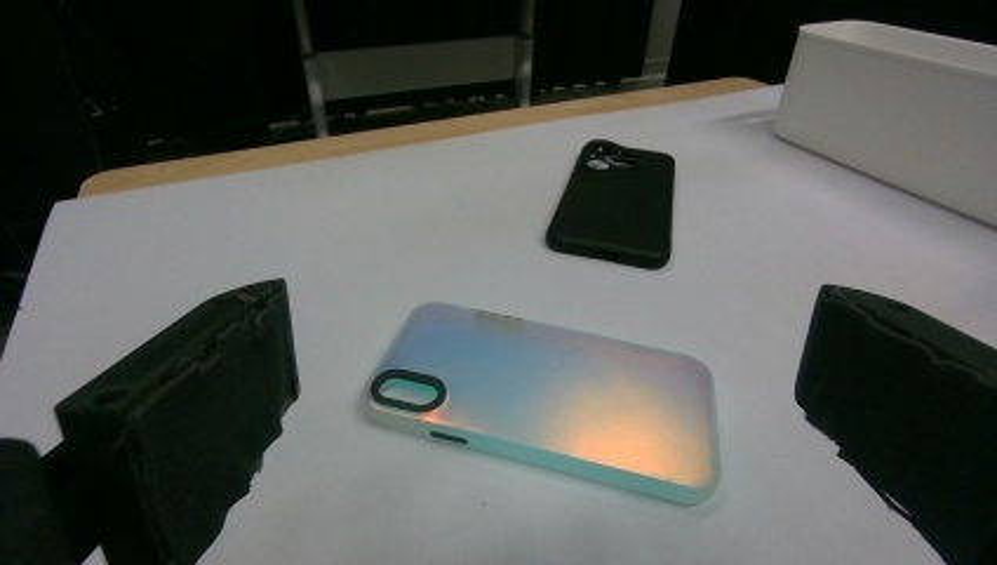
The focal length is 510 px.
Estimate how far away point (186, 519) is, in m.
0.065
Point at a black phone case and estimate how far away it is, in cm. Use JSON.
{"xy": [612, 205], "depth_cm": 35.2}
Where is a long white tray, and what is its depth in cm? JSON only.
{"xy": [894, 111], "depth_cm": 39.1}
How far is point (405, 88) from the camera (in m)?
1.774
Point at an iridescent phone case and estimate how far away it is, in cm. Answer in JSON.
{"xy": [546, 396], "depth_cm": 21.9}
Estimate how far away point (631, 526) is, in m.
0.183
